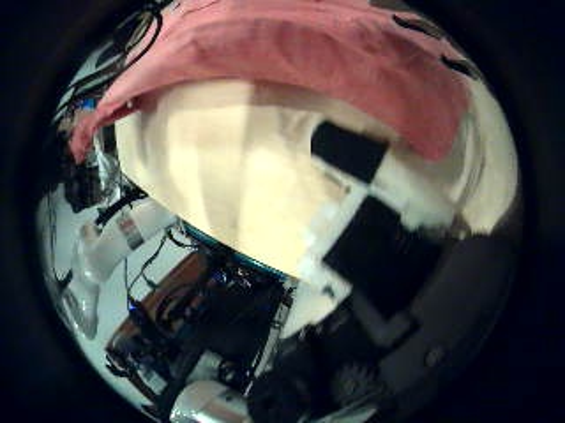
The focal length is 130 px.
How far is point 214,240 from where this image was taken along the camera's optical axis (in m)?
0.326

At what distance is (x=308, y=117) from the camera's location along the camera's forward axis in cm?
8.5

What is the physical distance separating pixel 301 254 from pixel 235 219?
0.304 ft

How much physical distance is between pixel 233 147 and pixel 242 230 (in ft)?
0.336

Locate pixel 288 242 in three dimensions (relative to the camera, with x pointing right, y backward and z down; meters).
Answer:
(0.012, -0.151, 0.040)

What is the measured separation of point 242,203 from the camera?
0.488 ft

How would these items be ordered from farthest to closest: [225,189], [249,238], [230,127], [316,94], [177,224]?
[177,224]
[249,238]
[225,189]
[230,127]
[316,94]

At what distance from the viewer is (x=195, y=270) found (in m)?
1.302

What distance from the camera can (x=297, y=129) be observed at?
0.092 m

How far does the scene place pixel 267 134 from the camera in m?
0.102

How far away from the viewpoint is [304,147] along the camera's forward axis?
0.097m

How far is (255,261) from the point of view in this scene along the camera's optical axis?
0.290m

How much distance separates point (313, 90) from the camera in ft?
0.242

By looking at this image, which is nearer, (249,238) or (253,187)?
(253,187)

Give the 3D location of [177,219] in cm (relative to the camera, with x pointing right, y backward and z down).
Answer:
(-29.1, -32.7, 3.3)

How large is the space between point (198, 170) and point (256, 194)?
88mm

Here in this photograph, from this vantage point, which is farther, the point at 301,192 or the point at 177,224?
the point at 177,224

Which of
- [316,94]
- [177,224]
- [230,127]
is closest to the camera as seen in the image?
[316,94]

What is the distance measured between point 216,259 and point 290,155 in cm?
29.3

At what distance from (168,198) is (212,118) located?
20.2 cm

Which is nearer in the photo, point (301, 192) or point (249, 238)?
point (301, 192)

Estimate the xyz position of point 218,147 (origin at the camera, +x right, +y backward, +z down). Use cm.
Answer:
(-6.3, -12.5, -6.4)

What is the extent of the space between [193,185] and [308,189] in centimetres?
15.9
